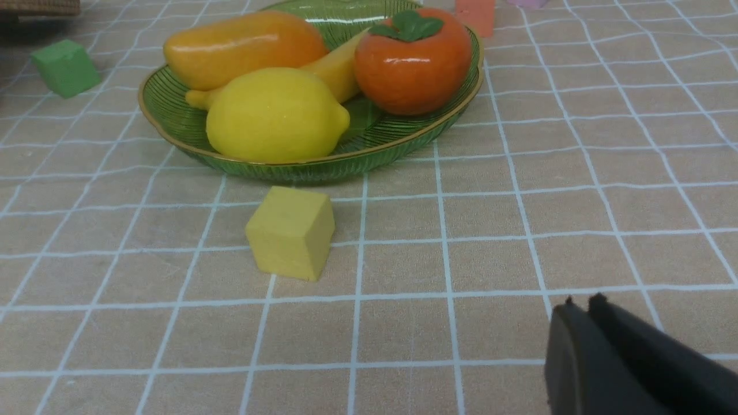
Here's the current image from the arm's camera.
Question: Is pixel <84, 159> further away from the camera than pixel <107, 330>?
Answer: Yes.

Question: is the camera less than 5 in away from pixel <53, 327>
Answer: No.

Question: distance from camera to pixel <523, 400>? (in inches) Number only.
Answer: 8.9

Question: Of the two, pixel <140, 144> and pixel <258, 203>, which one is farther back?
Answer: pixel <140, 144>

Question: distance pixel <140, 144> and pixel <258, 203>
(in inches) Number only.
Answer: 4.9

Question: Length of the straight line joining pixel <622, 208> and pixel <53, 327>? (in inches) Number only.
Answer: 12.6

